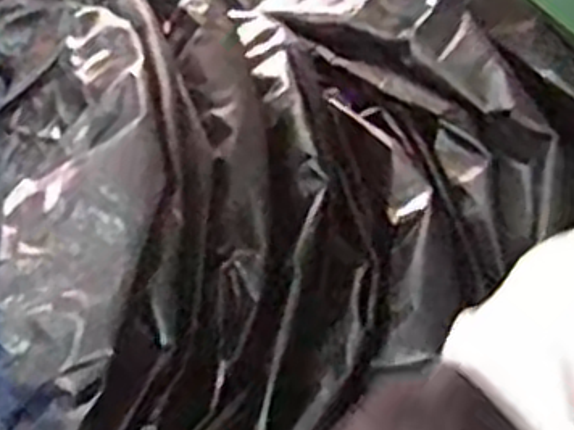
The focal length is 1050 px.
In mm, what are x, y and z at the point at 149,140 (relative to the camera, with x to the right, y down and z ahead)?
(-98, -53, 760)

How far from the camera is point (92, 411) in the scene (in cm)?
68.0

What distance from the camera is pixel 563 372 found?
0.361 metres

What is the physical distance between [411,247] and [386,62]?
7.74 inches

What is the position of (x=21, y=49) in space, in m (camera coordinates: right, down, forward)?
(-0.235, -0.148, 0.953)

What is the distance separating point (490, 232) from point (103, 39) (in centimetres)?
34.5

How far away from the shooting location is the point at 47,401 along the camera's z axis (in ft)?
2.306

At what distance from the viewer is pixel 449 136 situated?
84.3cm

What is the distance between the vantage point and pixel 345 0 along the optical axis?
945 mm

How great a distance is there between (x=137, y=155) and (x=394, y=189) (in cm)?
20.0

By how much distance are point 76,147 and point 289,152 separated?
167 mm

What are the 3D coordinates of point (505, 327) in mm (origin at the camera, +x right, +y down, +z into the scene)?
(81, 42, 384)

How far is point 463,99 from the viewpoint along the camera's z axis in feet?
2.756

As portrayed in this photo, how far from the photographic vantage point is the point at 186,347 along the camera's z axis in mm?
716

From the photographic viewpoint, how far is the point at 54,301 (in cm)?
72.1

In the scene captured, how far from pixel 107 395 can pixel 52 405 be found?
1.40 inches

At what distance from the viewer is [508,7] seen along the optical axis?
2.860ft

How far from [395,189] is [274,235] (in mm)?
113
